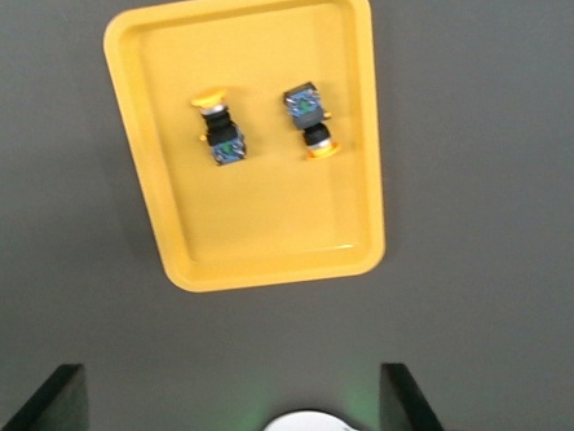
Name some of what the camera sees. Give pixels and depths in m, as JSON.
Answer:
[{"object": "tray", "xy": [266, 229], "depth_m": 0.616}]

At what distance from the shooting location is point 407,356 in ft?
2.328

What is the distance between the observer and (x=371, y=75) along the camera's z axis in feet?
1.666

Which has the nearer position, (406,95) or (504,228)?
(406,95)

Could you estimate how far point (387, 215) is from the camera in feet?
2.005

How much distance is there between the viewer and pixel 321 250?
2.064ft

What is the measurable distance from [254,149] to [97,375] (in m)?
0.421

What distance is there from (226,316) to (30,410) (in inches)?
22.13

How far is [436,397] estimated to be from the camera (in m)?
0.745

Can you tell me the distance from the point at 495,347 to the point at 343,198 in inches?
12.40

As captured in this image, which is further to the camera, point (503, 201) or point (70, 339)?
point (70, 339)

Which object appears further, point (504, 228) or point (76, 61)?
point (504, 228)

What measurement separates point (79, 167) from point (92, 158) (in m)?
0.021

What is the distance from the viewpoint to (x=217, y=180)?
23.03 inches

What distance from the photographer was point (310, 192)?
594 millimetres

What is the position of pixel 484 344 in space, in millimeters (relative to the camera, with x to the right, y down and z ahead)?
(268, 176, 701)

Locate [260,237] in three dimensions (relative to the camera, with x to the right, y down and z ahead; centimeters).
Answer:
(-3.3, 2.7, 62.0)

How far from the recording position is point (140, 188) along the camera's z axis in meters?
0.590
